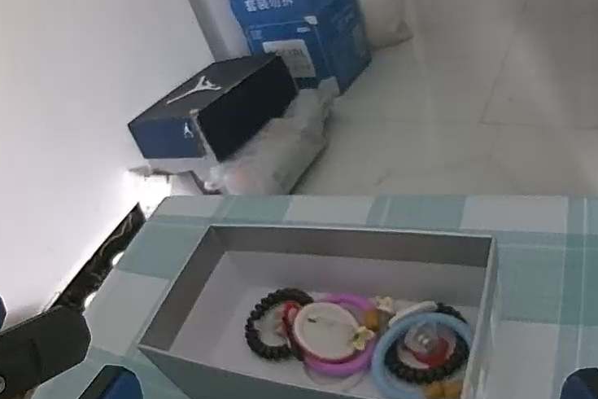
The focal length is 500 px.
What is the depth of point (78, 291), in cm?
102.2
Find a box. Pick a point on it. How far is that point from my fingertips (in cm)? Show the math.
Where the fingertips would meet: pixel (358, 362), depth: about 12.9 cm
Box: pixel (220, 106), depth: about 104.6 cm
Forward = object depth - fingertip depth = 104.6 - 12.9 = 91.7 cm
Right of the fingertips: about -29.3 cm
Down from the fingertips: about -29.3 cm
Distance = sqrt(forward^2 + right^2 + down^2) = sqrt(91.7^2 + (-29.3)^2 + (-29.3)^2) = 100.6 cm
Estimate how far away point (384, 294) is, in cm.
30.8
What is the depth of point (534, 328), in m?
0.270
